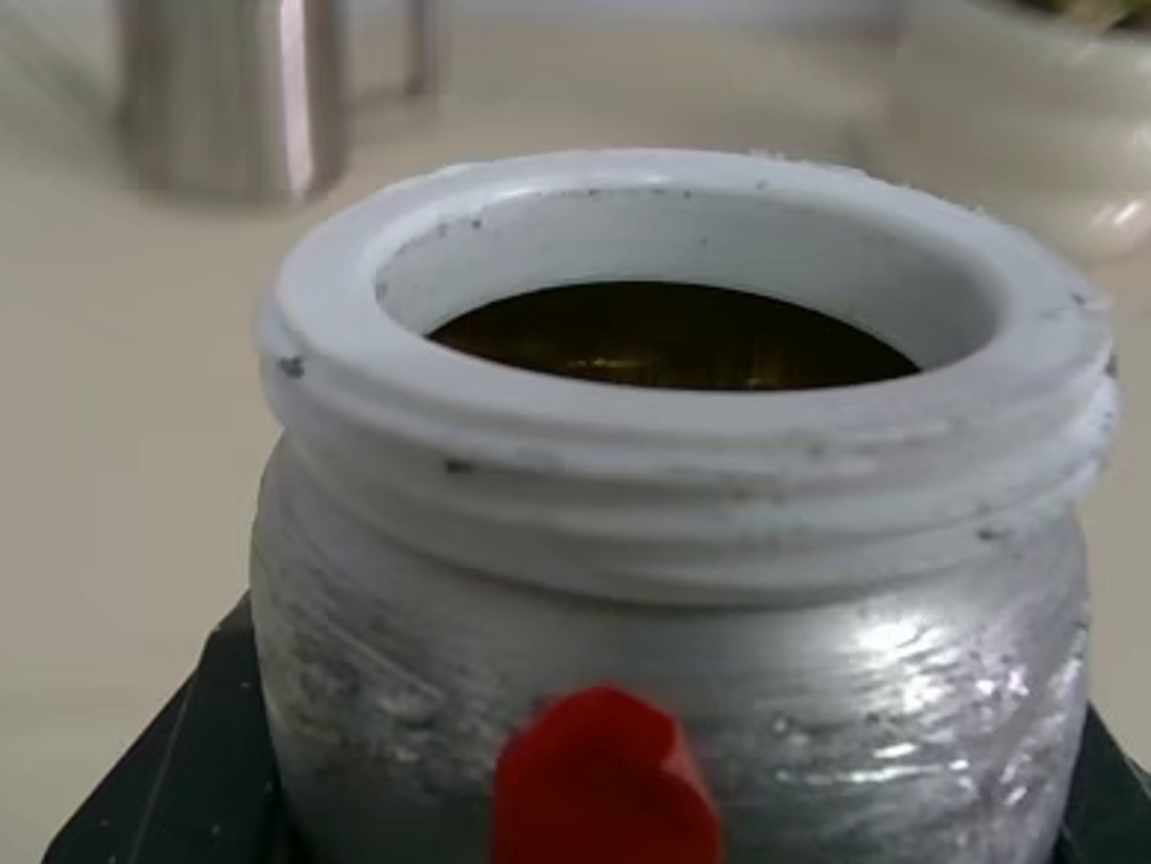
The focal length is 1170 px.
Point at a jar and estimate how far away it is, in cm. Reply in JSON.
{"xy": [824, 572], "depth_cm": 5.3}
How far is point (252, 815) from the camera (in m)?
0.063
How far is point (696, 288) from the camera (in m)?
0.074
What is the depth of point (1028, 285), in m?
0.065
